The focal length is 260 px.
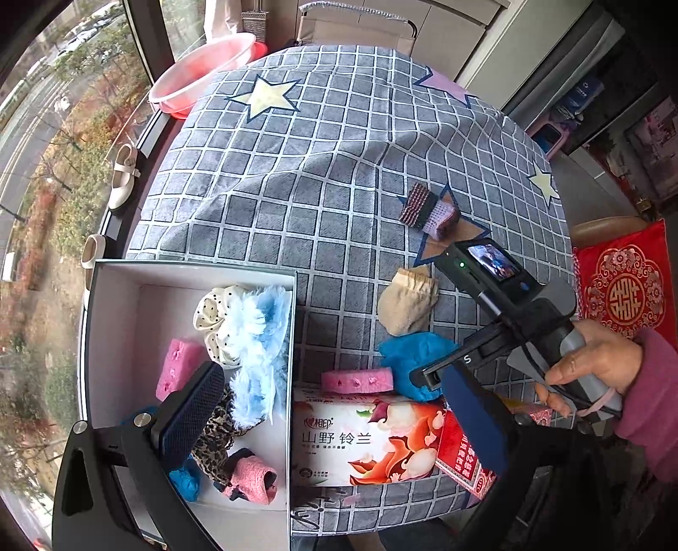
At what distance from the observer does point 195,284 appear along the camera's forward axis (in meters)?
0.253

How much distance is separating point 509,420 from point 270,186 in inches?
12.55

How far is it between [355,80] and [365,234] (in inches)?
12.04

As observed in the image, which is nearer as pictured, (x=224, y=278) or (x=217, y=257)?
(x=224, y=278)

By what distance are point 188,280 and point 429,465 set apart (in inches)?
12.53

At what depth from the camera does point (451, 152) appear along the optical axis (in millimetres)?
380

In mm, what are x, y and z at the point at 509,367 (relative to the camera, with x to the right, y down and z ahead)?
(271, 119, 319)

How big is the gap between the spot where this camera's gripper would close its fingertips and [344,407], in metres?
0.115

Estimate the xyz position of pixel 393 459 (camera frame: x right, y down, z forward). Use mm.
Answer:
(60, 166, 211)

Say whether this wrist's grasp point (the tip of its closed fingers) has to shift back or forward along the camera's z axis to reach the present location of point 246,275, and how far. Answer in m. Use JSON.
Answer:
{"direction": "forward", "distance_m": 0.083}

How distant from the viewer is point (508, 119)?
38.5 cm

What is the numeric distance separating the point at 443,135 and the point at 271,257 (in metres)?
0.339

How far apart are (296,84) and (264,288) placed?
1.230 feet

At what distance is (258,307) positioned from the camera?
0.660 feet

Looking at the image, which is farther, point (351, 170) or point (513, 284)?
point (351, 170)

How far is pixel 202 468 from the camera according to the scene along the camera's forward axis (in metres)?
0.183

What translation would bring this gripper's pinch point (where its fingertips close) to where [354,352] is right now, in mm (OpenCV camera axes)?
(26, 38, 163)

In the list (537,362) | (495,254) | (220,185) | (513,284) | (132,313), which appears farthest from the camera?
(220,185)

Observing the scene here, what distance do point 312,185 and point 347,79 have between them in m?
0.249

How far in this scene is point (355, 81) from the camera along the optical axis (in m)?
0.355

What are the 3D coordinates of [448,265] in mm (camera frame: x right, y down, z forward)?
(93, -19, 195)

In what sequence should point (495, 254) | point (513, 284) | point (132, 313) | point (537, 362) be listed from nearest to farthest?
point (537, 362), point (513, 284), point (495, 254), point (132, 313)

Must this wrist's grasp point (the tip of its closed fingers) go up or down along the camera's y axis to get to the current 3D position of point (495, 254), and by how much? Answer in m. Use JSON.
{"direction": "up", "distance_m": 0.068}

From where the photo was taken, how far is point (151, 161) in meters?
0.694

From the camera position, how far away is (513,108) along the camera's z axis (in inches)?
35.15

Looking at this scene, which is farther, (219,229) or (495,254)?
(219,229)

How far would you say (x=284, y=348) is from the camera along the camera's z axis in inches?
9.27
